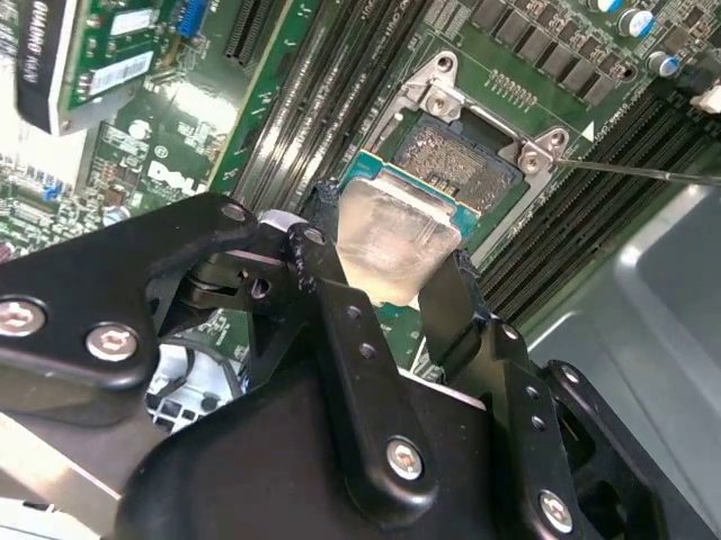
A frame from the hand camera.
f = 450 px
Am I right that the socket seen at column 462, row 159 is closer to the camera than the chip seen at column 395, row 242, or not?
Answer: no
